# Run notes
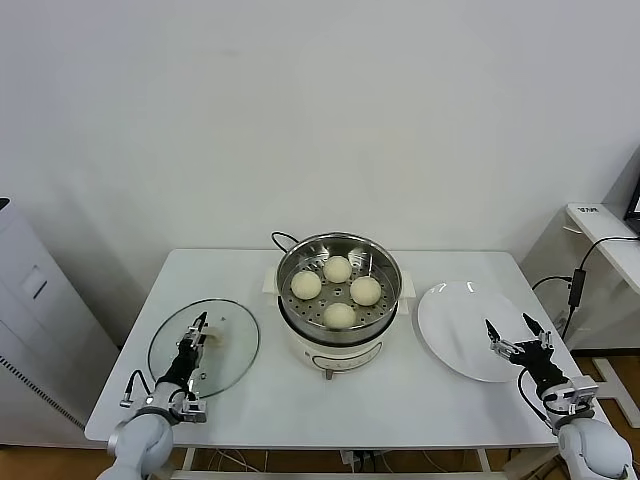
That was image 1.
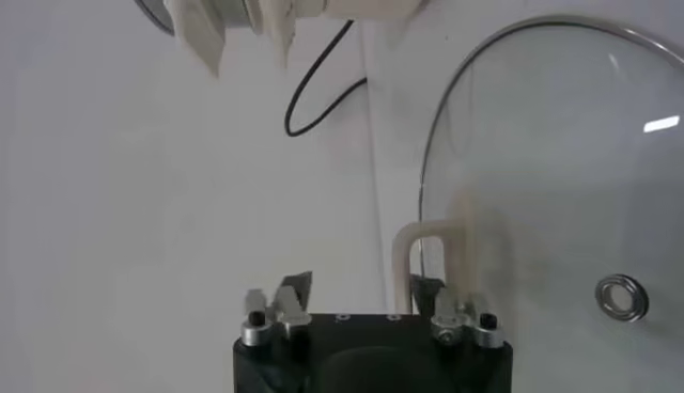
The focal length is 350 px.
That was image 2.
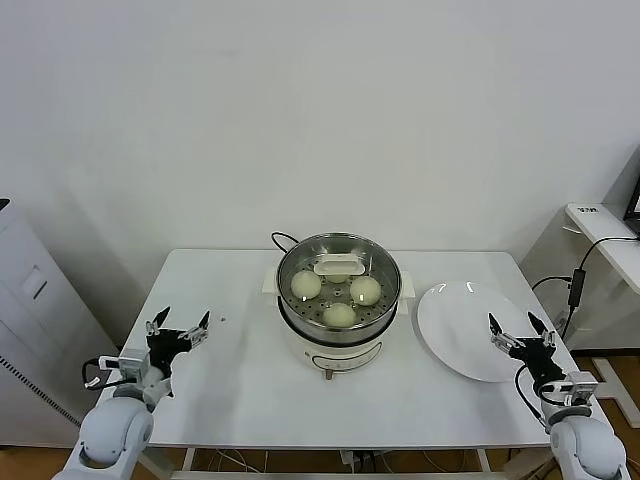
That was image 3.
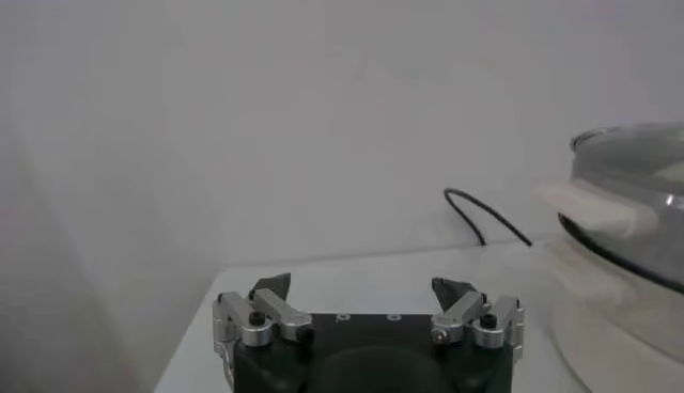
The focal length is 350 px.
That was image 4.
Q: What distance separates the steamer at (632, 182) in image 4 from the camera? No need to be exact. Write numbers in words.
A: ten inches
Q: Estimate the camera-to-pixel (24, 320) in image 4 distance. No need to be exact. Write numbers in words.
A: twenty-three inches
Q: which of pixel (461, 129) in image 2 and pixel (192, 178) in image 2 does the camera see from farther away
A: pixel (192, 178) in image 2
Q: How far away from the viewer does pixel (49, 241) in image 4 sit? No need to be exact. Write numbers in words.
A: twenty-two inches
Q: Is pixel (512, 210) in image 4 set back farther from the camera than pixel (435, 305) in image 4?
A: yes
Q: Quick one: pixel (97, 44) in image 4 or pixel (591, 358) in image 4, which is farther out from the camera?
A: pixel (97, 44) in image 4
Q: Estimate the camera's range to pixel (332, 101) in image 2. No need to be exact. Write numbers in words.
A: twenty-two inches
